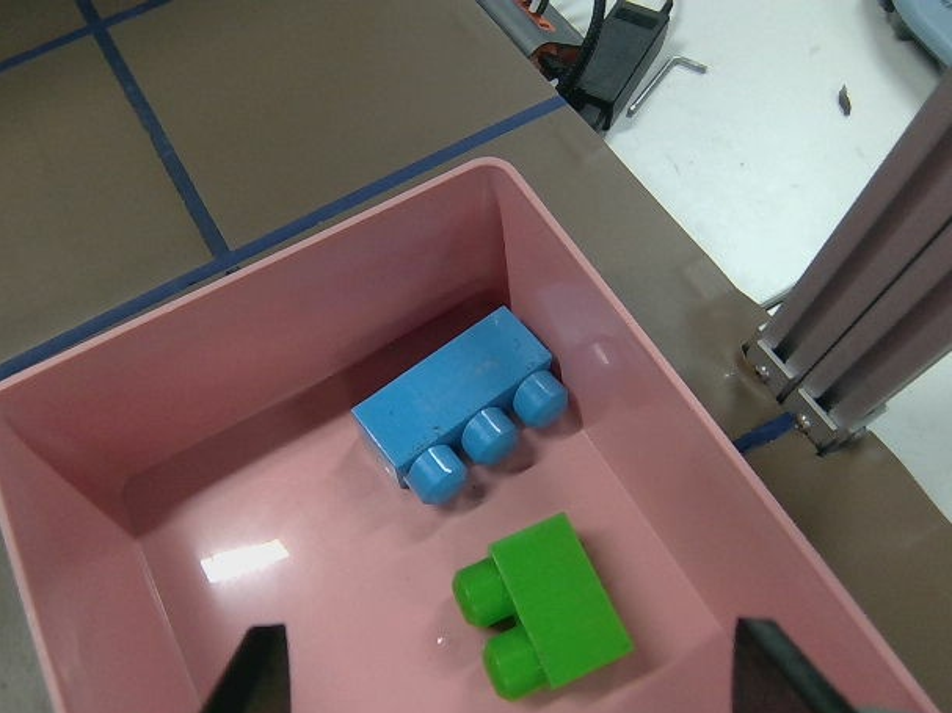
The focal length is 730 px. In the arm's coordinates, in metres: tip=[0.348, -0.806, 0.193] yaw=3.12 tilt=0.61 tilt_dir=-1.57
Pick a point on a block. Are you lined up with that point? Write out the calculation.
Block: pixel (535, 586)
Going straight down, the gripper lands at: (492, 706)
Gap right in the image: about 0.019 m
Gap up in the image: about 0.042 m
Image right, in the arm's axes = (cos(yaw), sin(yaw)) = (cos(3.12), sin(3.12)) = (-1.000, 0.022)
Image up, in the arm's axes = (-sin(yaw), cos(yaw)) = (-0.022, -1.000)
Move = gap right * image right + gap up * image up = 0.019 * (-1.000, 0.022) + 0.042 * (-0.022, -1.000) = (-0.020, -0.042) m
Goal = tip + move = (0.348, -0.806) + (-0.020, -0.042) = (0.328, -0.848) m
Distance to move = sqrt((-0.020)^2 + (-0.042)^2) = 0.047 m
Lined up (within 0.02 m)? 0.047 >= 0.02, so no
